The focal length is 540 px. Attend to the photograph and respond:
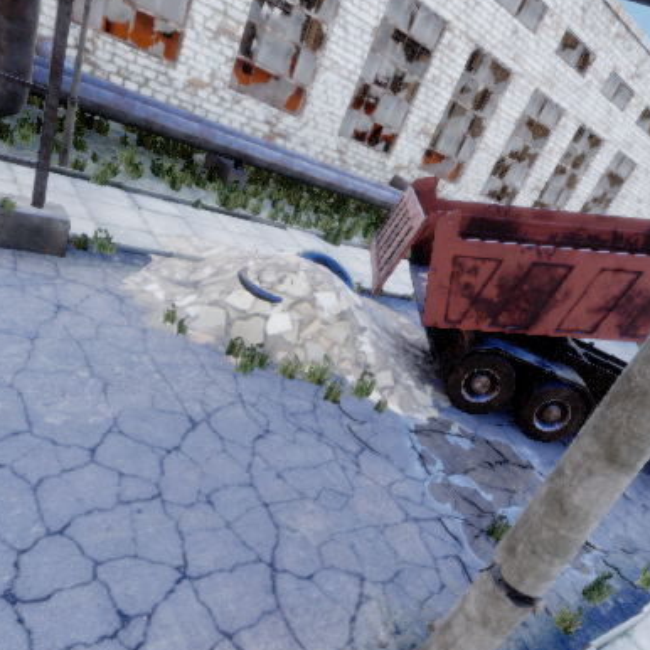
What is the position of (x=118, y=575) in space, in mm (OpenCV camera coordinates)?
(-1724, 2140, 4555)

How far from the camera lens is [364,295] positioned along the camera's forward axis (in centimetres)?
1310

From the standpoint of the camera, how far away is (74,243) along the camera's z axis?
962 centimetres

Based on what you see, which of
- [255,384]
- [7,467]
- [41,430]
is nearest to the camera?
[7,467]

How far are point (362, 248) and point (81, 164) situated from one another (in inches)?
293

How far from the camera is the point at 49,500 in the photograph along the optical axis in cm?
500

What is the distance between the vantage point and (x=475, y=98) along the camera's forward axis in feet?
145

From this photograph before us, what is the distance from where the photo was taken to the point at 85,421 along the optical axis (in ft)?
19.9

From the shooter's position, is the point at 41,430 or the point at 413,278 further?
the point at 413,278

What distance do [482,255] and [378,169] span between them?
642 inches

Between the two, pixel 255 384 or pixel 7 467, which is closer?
pixel 7 467

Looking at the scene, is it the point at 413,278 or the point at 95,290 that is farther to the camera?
the point at 413,278

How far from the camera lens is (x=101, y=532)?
16.0 feet

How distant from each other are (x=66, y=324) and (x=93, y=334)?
34cm

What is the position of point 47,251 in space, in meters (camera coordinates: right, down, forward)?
(-4.03, -0.98, 8.90)

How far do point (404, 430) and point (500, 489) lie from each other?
1.78 m

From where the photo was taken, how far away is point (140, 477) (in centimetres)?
561

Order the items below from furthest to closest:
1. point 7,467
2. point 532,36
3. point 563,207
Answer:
point 563,207 > point 532,36 > point 7,467

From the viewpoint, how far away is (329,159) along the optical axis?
73.6ft

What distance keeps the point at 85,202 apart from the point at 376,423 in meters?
7.09

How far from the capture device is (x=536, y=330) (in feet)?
28.6

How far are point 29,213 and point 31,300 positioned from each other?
152 cm

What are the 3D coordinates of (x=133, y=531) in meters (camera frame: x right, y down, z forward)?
(-1.73, 1.93, 5.00)
